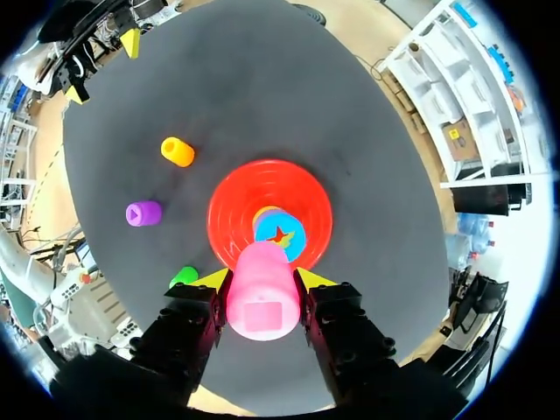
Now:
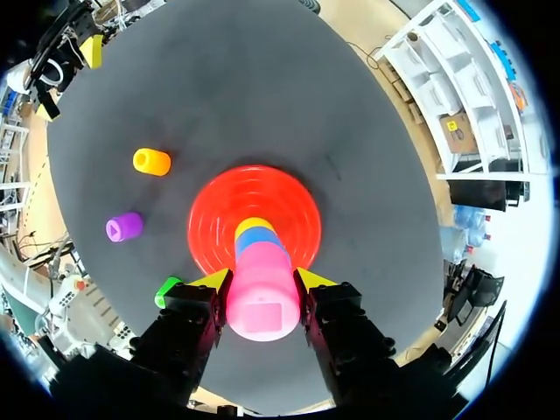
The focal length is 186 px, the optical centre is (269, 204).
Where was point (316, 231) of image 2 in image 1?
[327, 222]
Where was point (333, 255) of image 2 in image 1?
[343, 248]
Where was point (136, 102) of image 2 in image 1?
[161, 99]
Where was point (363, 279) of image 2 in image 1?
[369, 277]
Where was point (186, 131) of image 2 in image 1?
[209, 128]
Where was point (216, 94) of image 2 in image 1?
[238, 96]
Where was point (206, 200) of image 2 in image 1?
[226, 190]
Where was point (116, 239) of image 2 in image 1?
[136, 223]
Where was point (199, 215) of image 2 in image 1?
[219, 203]
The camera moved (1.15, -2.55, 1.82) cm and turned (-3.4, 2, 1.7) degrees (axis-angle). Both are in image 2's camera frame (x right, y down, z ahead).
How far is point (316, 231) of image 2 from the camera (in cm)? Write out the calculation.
Match in image 1: (327, 222)
Lens distortion: small
Corrected for the turn = (327, 222) rotated by (3.4, -2, -1.7) degrees = (320, 209)
Shift in y = 209 - 231 = -22 px
Pixels from centre = 209 - 204 = 5 px
Depth = (focal length × move down - pixels from centre × move ahead) / shift = (186 × (-2.55) - 5 × 1.82) / (-22) = (-474.3 - 9.1) / (-22) = -483.4 / (-22) = 22.0 cm
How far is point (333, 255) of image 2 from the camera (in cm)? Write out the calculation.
Match in image 1: (343, 248)
Lens distortion: too large to triangulate
Depth ≈ 24.8 cm
